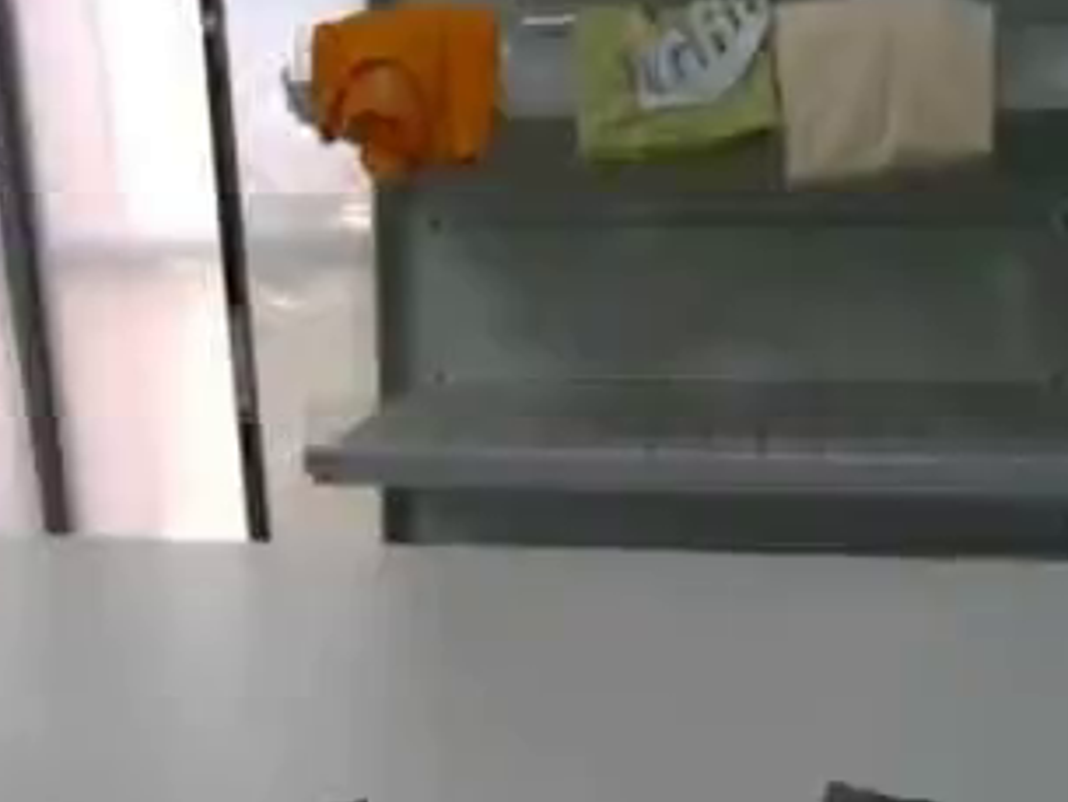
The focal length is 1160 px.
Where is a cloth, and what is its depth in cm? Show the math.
Position in the image: (887, 61)
Edges: (782, 94), (992, 75)
Apparent span = sqrt((992 - 782)^2 + (94 - 75)^2) = 211 px
Actual span: about 18.6 cm
Distance from the camera = focal length * actual span / apparent span = 1160 * 18.6 / 211 = 102.3 cm
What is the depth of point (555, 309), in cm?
152.4
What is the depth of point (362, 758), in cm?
41.6
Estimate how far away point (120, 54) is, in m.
1.751
